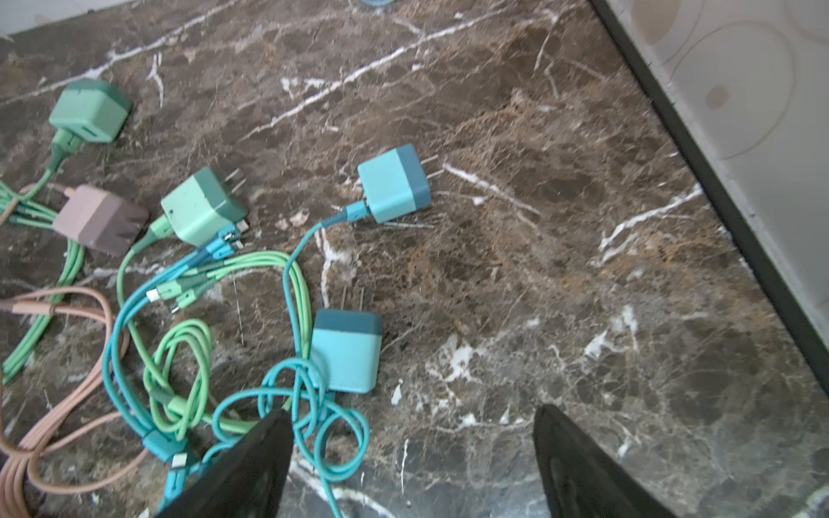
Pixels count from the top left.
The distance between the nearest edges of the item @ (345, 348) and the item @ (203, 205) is 10.2 cm.
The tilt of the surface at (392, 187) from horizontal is 5 degrees.
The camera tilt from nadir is 17 degrees.
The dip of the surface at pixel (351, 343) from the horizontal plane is 4 degrees.
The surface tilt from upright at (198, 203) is 87 degrees.
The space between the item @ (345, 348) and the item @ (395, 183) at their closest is 6.2 cm.
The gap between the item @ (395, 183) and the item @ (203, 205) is 8.8 cm.
